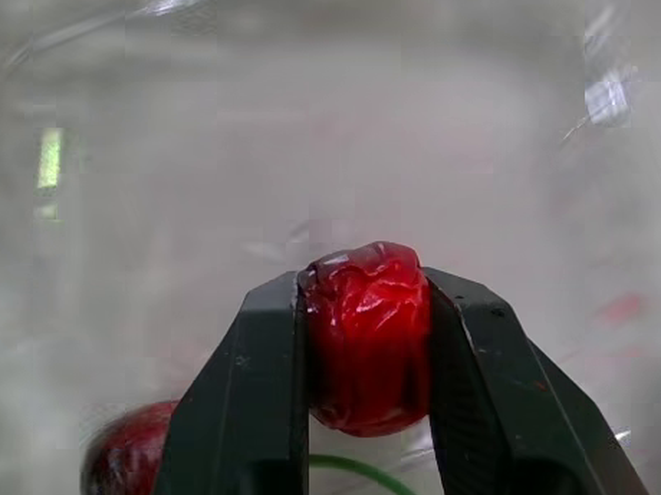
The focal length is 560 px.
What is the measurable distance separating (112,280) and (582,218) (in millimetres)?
90

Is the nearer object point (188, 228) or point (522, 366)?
point (522, 366)

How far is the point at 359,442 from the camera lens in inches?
4.03

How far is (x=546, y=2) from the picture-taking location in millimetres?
105

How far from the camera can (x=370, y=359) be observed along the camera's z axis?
0.270 ft

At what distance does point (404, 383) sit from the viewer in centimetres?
8.5

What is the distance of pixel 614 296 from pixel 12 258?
0.115 meters

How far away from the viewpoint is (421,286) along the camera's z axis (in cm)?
8.7

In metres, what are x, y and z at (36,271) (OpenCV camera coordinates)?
(-0.053, 0.004, 0.100)

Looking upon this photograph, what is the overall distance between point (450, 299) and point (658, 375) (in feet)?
0.209

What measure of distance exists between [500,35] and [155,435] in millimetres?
96

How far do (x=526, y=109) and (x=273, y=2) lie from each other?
5.1 cm

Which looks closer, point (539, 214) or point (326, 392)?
point (326, 392)

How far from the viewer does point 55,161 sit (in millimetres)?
99

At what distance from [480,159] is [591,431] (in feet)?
0.192

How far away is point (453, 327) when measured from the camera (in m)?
0.077

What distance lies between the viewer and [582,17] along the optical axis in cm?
10.6

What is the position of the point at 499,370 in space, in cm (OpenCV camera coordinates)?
(2.0, 1.5, 6.7)

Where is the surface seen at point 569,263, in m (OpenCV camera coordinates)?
(0.047, 0.003, 0.112)

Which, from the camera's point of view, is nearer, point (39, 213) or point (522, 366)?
point (522, 366)

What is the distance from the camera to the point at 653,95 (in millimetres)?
109
